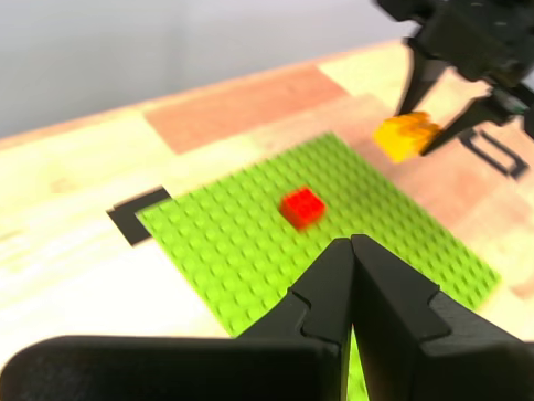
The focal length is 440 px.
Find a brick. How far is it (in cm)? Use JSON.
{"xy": [406, 135], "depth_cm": 34.6}
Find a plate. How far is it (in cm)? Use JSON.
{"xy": [247, 243], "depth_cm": 38.7}
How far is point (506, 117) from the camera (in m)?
0.315
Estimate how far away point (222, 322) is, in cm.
32.7
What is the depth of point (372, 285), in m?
0.080
